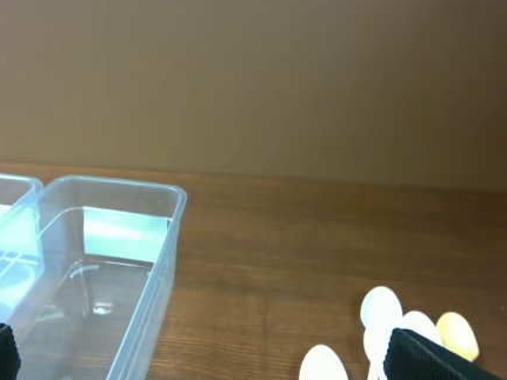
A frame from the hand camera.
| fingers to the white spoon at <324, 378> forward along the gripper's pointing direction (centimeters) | 13.5 |
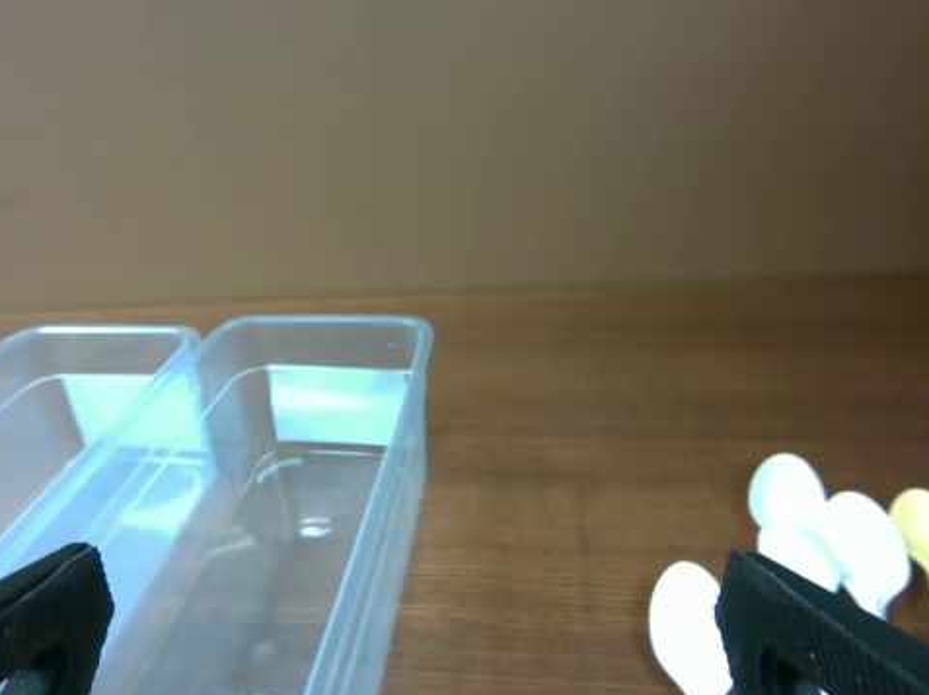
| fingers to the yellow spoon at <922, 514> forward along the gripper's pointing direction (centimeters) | 18.4 |
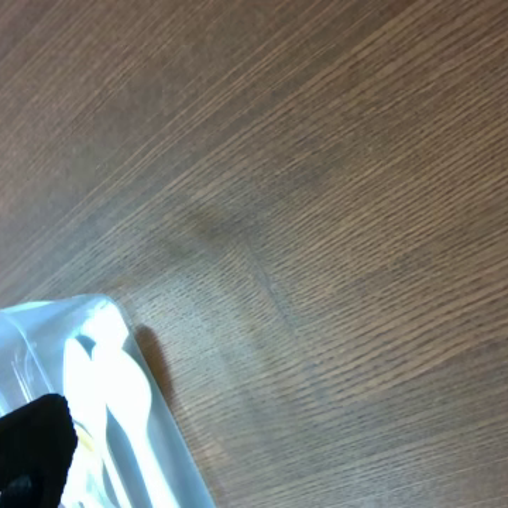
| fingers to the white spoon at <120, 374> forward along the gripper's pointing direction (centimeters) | 13.9 |
